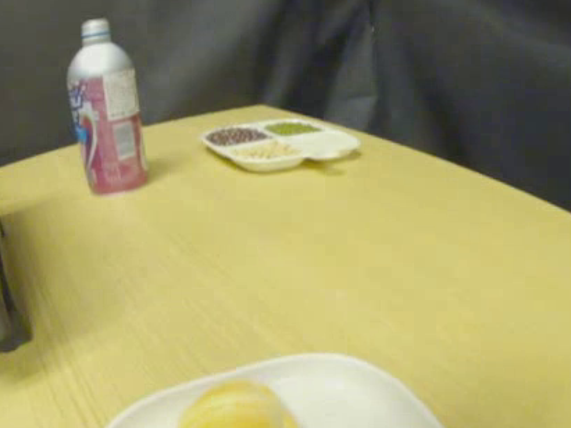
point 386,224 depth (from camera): 14.2 in.
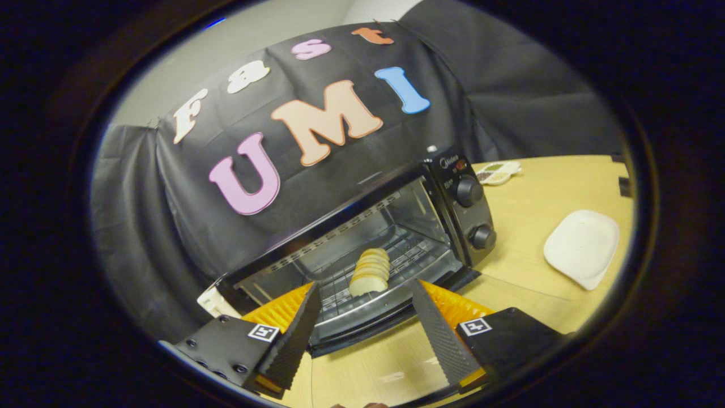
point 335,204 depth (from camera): 27.0 in.
